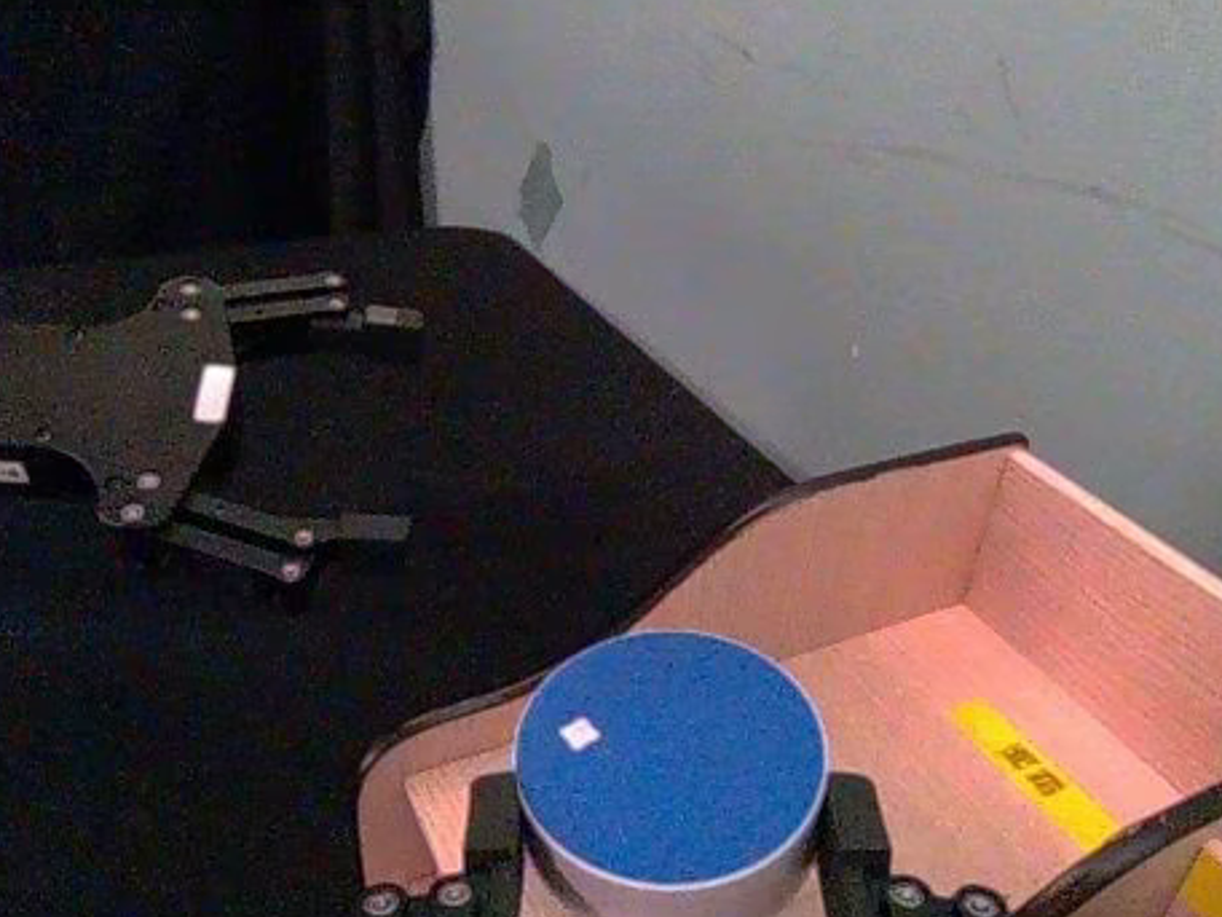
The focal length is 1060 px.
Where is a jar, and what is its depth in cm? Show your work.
Location: (668, 778)
Edge pixels: (563, 664), (791, 892)
Size in pixels = sqrt((791 - 563)**2 + (892 - 664)**2) = 322 px
Real size ~ 4.7 cm
Depth = focal length * real size / size in pixels = 1060 * 4.7 / 322 = 15.5 cm
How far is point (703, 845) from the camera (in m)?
0.145
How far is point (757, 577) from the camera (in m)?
0.266
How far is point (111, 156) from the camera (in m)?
0.796
